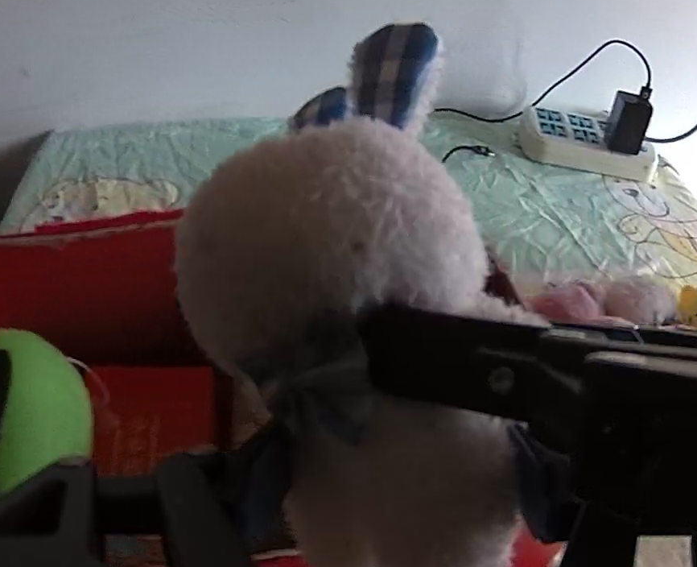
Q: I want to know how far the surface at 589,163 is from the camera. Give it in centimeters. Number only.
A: 65.4
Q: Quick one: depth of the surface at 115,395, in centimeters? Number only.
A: 31.8
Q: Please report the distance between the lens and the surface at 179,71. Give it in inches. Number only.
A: 25.0
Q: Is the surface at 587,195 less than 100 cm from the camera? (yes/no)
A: yes
